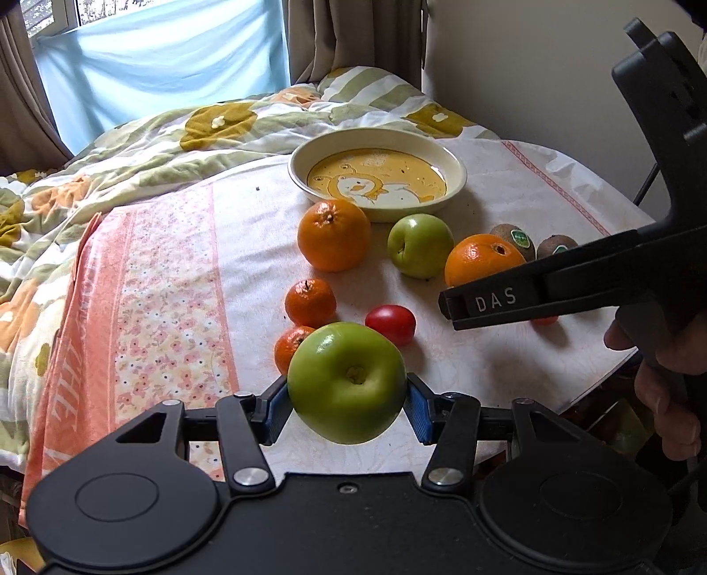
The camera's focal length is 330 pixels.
How far is pixel column 294, row 68 from me, looking through this camera in centimetres? A rough figure will do.
Approximately 112 cm
Which one is closer up, pixel column 172, row 56 or pixel column 258, row 271?
Pixel column 258, row 271
the depth at pixel column 574, row 242 in centimetres? A rough figure will do.
Approximately 25 cm
Who's closer to the camera, pixel column 140, row 516 or pixel column 134, row 312?
Pixel column 140, row 516
Please report the distance between the lens and pixel column 437, row 29. Measure in centimetres. A rough figure will do.
Approximately 100 cm
